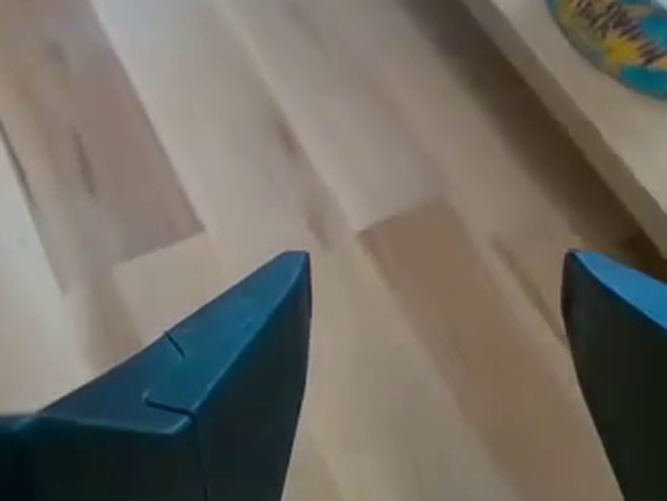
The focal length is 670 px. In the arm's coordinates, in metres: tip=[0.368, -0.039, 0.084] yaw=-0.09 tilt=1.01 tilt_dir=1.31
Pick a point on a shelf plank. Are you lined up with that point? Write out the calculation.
Shelf plank: at (538, 60)
Spot straight below the gripper: (334, 428)
Error right in the picture ≈ 0.058 m
Error up in the picture ≈ 0.116 m
Picture right, in the arm's axes = (cos(yaw), sin(yaw)) = (cos(-0.09), sin(-0.09)) = (0.996, -0.090)
Picture up, in the arm's axes = (-sin(yaw), cos(yaw)) = (0.090, 0.996)
Move = error right × picture right + error up × picture up = 0.058 × (0.996, -0.090) + 0.116 × (0.090, 0.996) = (0.068, 0.110) m
Goal = tip + move = (0.368, -0.039) + (0.068, 0.110) = (0.436, 0.071) m
Distance to move = √(0.068² + 0.110²) = 0.129 m
Lined up (within 0.02 m)? 0.129 ≥ 0.02, so no
